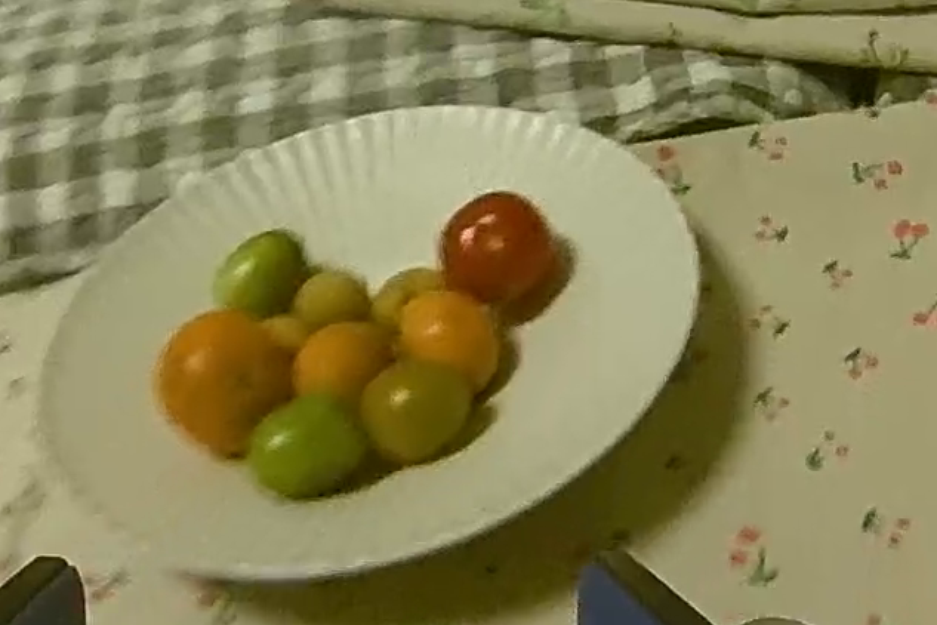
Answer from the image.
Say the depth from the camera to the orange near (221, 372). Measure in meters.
~0.326 m.
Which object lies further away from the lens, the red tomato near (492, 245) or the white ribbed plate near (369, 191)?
The white ribbed plate.
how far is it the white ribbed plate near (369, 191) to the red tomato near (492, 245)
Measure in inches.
~3.2 in.
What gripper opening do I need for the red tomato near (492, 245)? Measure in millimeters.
~36 mm.
